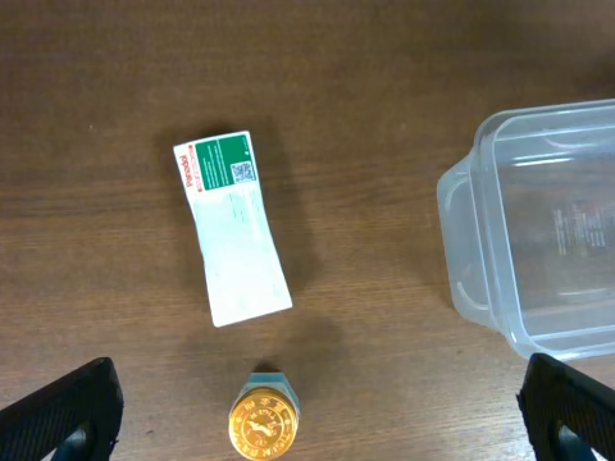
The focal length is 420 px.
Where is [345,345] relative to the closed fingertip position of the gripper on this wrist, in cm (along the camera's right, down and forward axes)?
(2.4, 4.8, 20.0)

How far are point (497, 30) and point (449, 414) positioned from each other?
0.30 meters

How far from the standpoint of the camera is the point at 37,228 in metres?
0.29

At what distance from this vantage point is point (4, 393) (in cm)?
28.0

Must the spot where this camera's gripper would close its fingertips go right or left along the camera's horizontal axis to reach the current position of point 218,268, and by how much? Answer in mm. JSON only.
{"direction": "left", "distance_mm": 58}

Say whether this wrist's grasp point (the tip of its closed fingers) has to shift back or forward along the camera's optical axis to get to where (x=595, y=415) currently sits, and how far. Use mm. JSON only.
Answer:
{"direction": "back", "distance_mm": 26}

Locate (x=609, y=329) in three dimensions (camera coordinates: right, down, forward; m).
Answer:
(0.173, 0.057, 0.229)

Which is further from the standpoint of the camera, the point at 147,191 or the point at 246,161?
the point at 147,191

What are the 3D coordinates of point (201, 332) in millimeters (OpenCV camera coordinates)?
(-73, 71, 291)

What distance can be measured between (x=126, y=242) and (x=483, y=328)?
0.868 ft

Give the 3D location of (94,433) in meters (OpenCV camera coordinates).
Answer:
(-0.044, 0.042, 0.087)

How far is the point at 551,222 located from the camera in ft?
1.02

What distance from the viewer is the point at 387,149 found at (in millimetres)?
313

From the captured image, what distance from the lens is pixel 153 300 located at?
0.957 feet

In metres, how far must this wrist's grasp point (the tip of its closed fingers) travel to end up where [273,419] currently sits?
0.16

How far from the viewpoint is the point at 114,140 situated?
0.30 m

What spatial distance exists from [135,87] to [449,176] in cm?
24.1

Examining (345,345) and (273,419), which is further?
(345,345)

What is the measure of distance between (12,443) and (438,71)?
33.6 centimetres

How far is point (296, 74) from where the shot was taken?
31.6 cm

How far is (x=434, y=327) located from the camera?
0.30 metres

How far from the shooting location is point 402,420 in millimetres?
291

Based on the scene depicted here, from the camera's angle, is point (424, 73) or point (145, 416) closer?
point (145, 416)

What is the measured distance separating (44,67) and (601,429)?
0.37 metres

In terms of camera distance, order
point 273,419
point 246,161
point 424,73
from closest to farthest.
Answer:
point 273,419, point 246,161, point 424,73

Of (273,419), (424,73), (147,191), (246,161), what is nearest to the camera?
(273,419)

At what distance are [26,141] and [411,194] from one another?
0.914 feet
